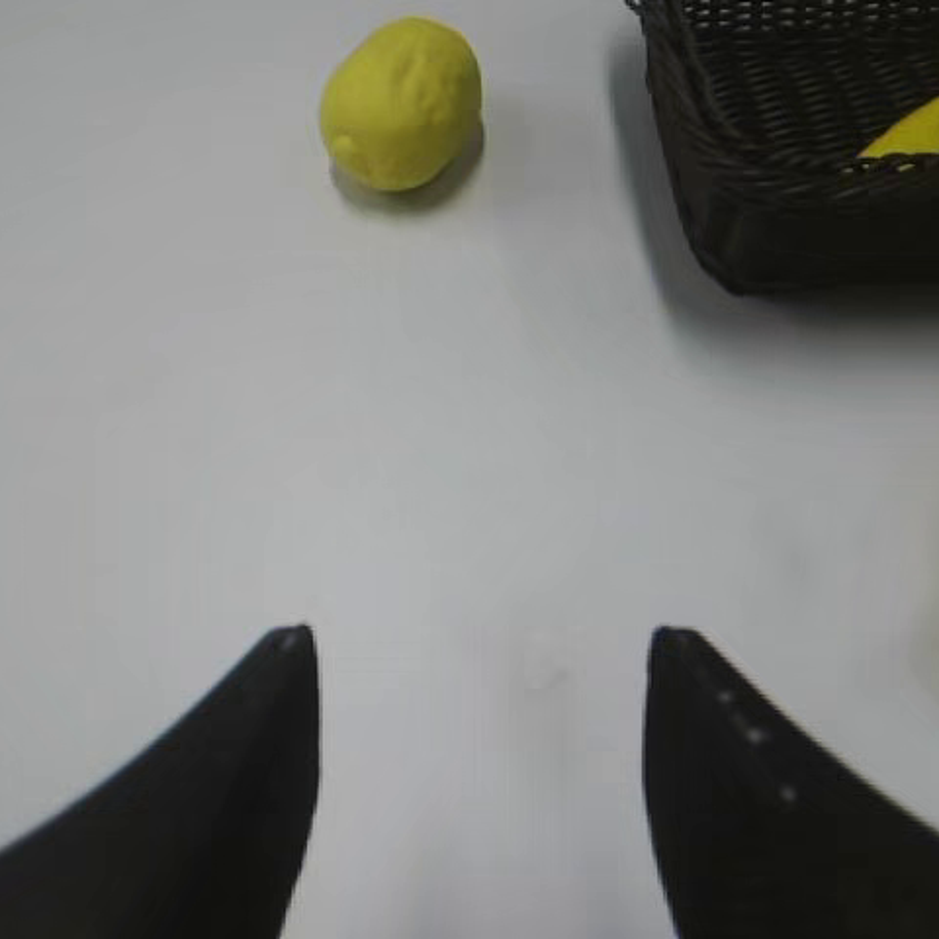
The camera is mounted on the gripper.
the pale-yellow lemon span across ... 2.9 inches
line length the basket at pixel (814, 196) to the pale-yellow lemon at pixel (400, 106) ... 6.4 inches
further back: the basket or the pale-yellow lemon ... The pale-yellow lemon
